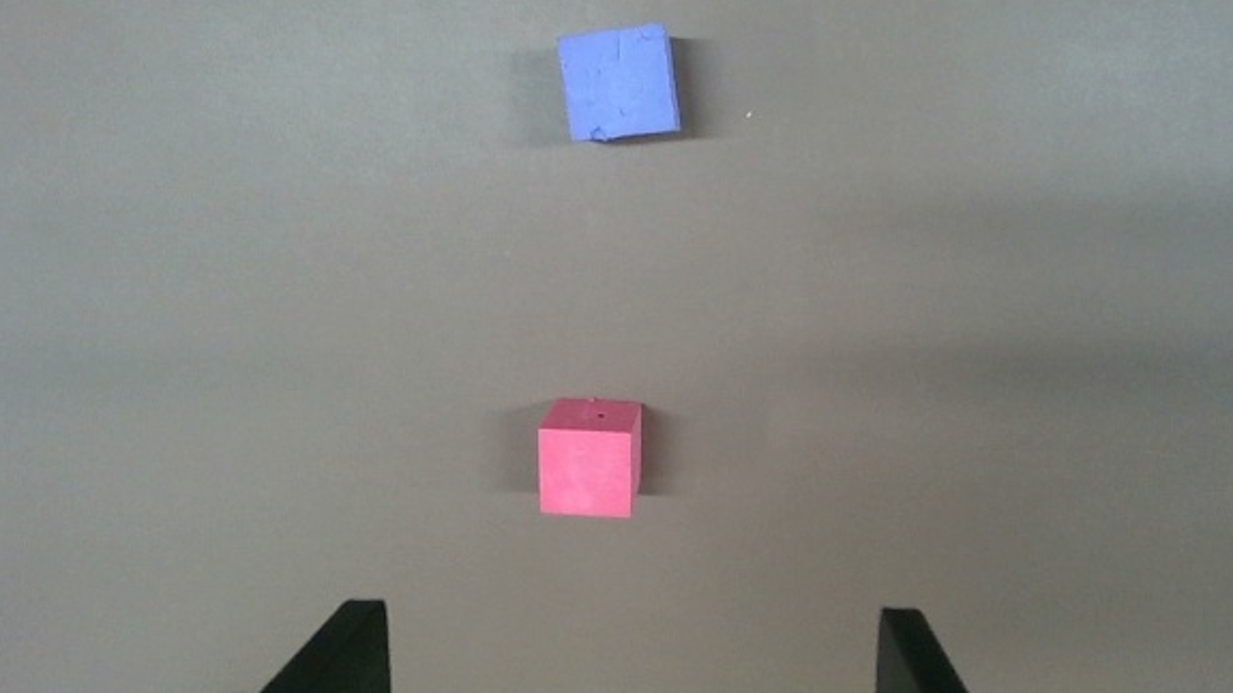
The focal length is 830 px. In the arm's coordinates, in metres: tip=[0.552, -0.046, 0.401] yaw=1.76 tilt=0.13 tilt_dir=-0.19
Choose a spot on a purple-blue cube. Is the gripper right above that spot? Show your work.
Purple-blue cube: pixel (618, 84)
Going straight down, the gripper lands at: (699, 309)
Gap right in the image ≈ -0.041 m
Gap up in the image ≈ 0.141 m
Image right, in the arm's axes = (cos(yaw), sin(yaw)) = (cos(1.76), sin(1.76)) = (-0.188, 0.982)
Image up, in the arm's axes = (-sin(yaw), cos(yaw)) = (-0.982, -0.188)
Move = gap right * image right + gap up * image up = -0.041 * (-0.188, 0.982) + 0.141 * (-0.982, -0.188) = (-0.131, -0.067) m
Target = tip + move = (0.552, -0.046) + (-0.131, -0.067) = (0.421, -0.113) m
Distance to move = sqrt((-0.131)^2 + (-0.067)^2) = 0.147 m
Lined up (within 0.02 m)? 0.147 >= 0.02, so no
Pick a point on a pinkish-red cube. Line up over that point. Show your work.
Pinkish-red cube: pixel (590, 460)
Going straight down, the gripper lands at: (699, 309)
Gap right in the image ≈ -0.069 m
Gap up in the image ≈ -0.087 m
Image right, in the arm's axes = (cos(yaw), sin(yaw)) = (cos(1.76), sin(1.76)) = (-0.188, 0.982)
Image up, in the arm's axes = (-sin(yaw), cos(yaw)) = (-0.982, -0.188)
Move = gap right * image right + gap up * image up = -0.069 * (-0.188, 0.982) + (-0.087) * (-0.982, -0.188) = (0.098, -0.051) m
Target = tip + move = (0.552, -0.046) + (0.098, -0.051) = (0.650, -0.097) m
Distance to move = sqrt(0.098^2 + (-0.051)^2) = 0.110 m
Lined up already (within 0.02 m)? 0.110 >= 0.02, so no
